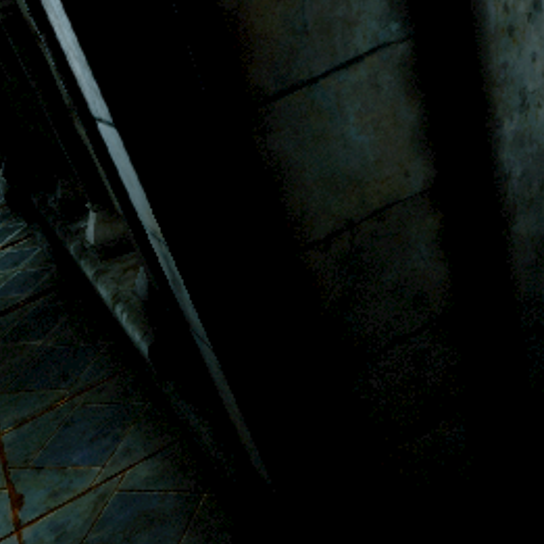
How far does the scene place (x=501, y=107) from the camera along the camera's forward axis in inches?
64.1

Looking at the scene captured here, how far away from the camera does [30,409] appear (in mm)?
3983

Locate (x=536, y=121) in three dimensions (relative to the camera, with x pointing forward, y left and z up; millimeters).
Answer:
(1685, -639, 344)

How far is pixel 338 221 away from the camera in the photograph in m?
1.61

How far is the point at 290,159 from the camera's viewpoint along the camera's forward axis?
1.52 m

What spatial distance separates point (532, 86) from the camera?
1651 mm

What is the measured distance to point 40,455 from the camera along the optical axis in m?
3.55

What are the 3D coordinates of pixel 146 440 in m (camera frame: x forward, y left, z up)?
(3.36, 0.65, -0.88)

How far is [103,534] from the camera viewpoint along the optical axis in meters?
2.81

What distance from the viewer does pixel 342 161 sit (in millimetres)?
1578

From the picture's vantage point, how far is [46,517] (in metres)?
3.04
